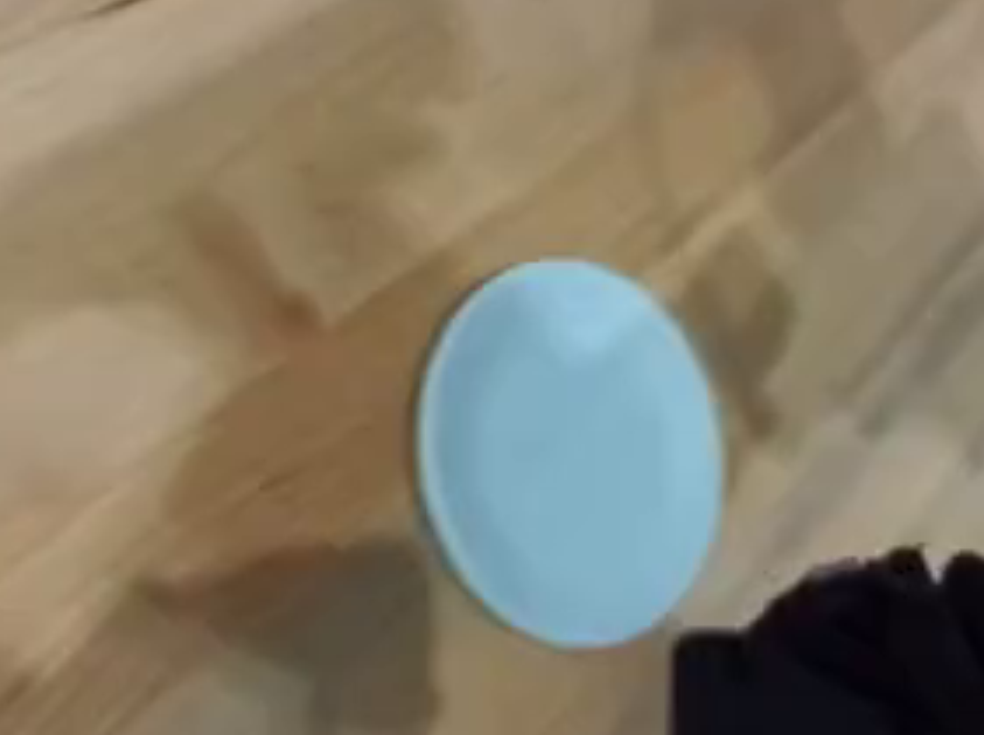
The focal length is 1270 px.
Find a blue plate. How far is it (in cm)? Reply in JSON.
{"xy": [569, 453], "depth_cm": 37.9}
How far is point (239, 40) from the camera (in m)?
0.326
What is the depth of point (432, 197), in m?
0.361
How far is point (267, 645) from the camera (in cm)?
31.3
